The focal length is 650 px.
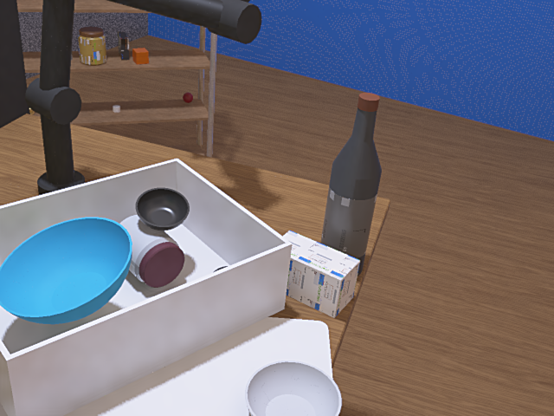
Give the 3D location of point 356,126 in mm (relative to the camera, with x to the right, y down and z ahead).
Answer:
(116, -120, 945)

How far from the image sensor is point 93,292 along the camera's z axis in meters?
0.856

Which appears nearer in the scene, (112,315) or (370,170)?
(112,315)

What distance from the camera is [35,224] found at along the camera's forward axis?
0.973m

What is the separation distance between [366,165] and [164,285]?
35.5 centimetres

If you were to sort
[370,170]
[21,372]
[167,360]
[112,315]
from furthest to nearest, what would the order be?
[370,170]
[167,360]
[112,315]
[21,372]

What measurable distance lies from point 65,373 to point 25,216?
0.999 feet

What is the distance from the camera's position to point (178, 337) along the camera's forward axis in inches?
33.31

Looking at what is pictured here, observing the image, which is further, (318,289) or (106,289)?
(318,289)

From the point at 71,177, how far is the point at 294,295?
473 mm

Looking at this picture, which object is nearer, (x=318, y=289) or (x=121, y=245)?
(x=121, y=245)

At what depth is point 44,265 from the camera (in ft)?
2.914

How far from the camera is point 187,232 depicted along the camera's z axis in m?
1.121

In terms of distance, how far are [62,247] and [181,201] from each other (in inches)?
7.70

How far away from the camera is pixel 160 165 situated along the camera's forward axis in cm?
107.6

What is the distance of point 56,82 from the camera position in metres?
1.065

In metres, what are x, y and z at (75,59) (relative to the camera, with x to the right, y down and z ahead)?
(-0.689, -0.508, 2.213)

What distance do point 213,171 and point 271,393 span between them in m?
0.604

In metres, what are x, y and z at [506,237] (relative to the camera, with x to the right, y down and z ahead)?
(0.927, 0.120, 2.609)

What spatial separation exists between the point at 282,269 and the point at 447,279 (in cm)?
154.0

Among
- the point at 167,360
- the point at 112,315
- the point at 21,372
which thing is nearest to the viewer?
the point at 21,372

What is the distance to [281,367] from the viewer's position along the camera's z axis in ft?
2.732

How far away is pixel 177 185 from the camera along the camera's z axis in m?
1.113
